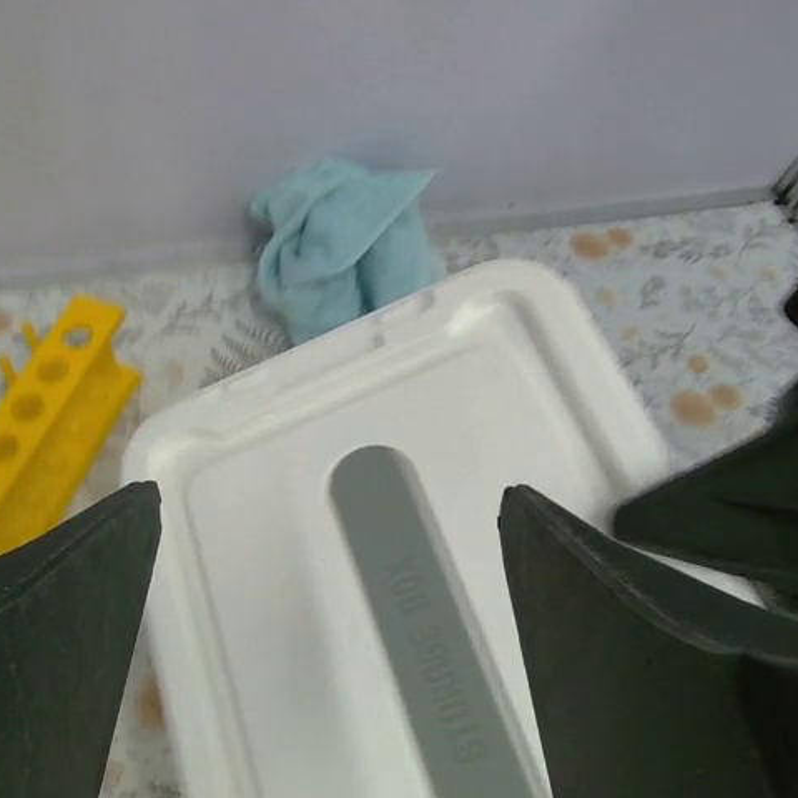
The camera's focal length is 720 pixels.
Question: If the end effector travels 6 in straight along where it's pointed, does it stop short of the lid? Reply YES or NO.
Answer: NO

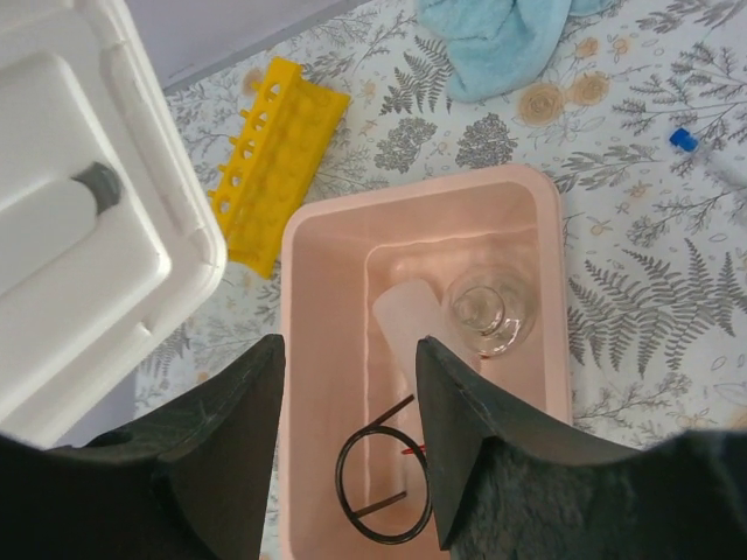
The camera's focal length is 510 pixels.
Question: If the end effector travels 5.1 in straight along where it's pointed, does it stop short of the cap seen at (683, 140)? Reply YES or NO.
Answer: YES

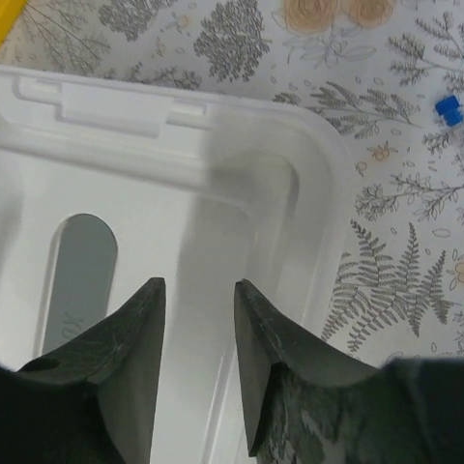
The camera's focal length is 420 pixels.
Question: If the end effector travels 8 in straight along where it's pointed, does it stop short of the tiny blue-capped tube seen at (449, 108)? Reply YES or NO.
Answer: NO

